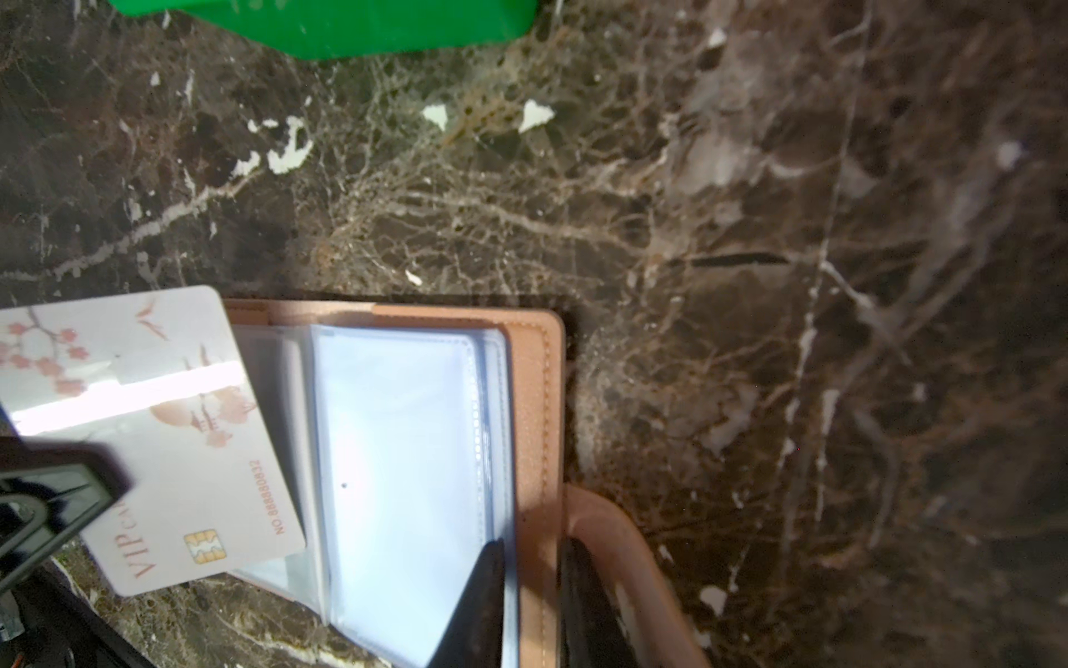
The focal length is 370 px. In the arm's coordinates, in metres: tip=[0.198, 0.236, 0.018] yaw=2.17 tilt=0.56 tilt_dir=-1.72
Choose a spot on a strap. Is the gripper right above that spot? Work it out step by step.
Strap: at (624, 555)
Spot straight below the gripper: (527, 560)
Offset right in the picture ≈ 0.024 m
Offset up in the picture ≈ 0.004 m
Picture right, in the arm's axes = (cos(yaw), sin(yaw)) = (cos(2.17), sin(2.17)) = (-0.564, 0.826)
Picture up, in the arm's axes = (-sin(yaw), cos(yaw)) = (-0.826, -0.564)
Move = offset right × picture right + offset up × picture up = 0.024 × (-0.564, 0.826) + 0.004 × (-0.826, -0.564) = (-0.017, 0.018) m
Goal = tip + move = (0.198, 0.236) + (-0.017, 0.018) = (0.181, 0.254) m
Distance to move = √((-0.017)² + 0.018²) = 0.025 m
Lined up (within 0.02 m)? 0.025 ≥ 0.02, so no
